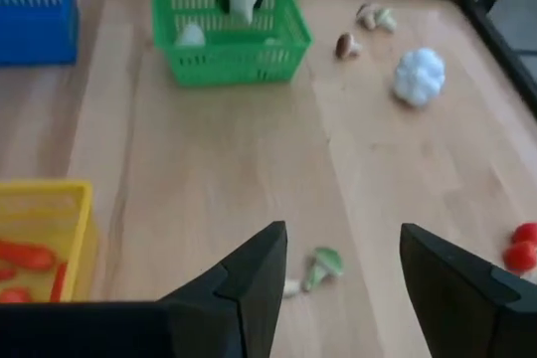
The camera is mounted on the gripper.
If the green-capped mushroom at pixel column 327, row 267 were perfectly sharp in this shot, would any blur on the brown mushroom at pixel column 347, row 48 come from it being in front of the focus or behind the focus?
behind the focus

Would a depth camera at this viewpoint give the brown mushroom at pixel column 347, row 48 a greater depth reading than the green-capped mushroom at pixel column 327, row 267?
yes

